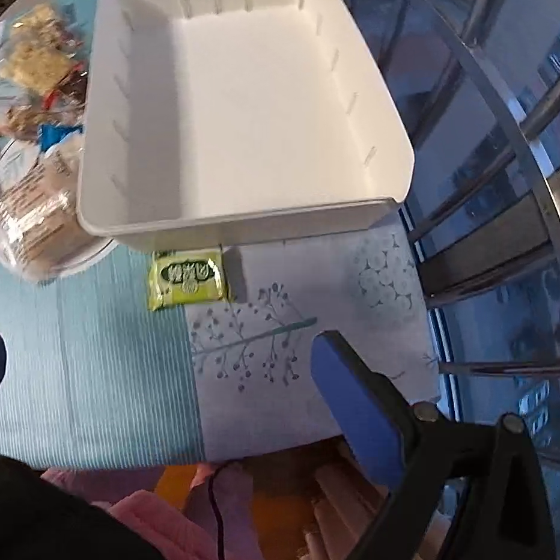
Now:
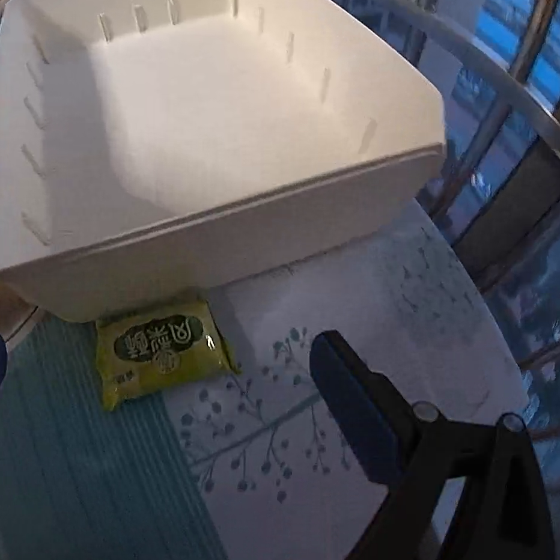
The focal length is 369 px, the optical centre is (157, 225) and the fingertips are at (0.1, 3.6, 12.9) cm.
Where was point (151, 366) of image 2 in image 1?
[180, 288]
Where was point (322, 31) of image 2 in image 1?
[358, 62]
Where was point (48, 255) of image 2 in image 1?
[131, 223]
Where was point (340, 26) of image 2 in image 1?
[366, 65]
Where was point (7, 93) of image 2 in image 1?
[103, 79]
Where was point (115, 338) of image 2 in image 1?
[163, 267]
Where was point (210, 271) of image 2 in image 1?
[231, 237]
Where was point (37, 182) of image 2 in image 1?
[123, 147]
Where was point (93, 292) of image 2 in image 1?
[153, 240]
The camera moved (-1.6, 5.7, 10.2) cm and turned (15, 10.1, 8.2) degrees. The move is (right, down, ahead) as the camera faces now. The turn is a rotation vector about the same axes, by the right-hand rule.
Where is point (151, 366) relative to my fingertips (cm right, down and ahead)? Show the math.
In image 1: (180, 288)
Lens distortion: too large to triangulate
Estimated depth ~ 17.2 cm
Right of the camera ~ -0.3 cm
Down from the camera ~ 6.9 cm
Offset = (right, down, depth) - fingertips = (-0.3, 6.9, 17.2) - (0.1, 3.6, 12.9) = (-0.4, 3.3, 4.3) cm
If I closed now, would that point be between the fingertips? no
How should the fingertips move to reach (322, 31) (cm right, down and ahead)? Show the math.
In image 1: (358, 62)
Lens distortion: significant, but it mostly cancels in the depth
Without the rotation = (358, 62) rotated by (-15, -10.1, -8.2) degrees = (254, 156)
Shift in y = 156 - 31 = 125 px
Pixels from centre = 156 - 225 = -69 px
Depth = (focal length * move down - pixels from centre * move ahead) / shift = (369 * 5.7 - (-69) * 10.2) / 125 = (2103.3 - (-703.8)) / 125 = 2807.1 / 125 = 22.5 cm
Right of the camera ~ 12.2 cm
Down from the camera ~ -14.4 cm
Offset = (right, down, depth) - fingertips = (12.2, -14.4, 22.5) - (0.1, 3.6, 12.9) = (12.1, -18.0, 9.6) cm
If I closed now, would that point be between the fingertips? no
